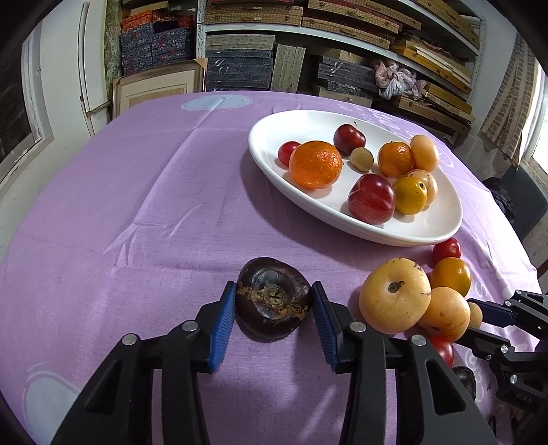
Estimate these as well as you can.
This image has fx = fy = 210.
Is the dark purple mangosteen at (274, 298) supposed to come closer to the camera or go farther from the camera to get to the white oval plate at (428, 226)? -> Farther
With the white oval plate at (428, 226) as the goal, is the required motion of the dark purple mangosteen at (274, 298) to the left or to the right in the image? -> Right
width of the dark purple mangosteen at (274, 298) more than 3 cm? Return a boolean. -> True
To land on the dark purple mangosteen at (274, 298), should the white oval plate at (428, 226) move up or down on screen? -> Down
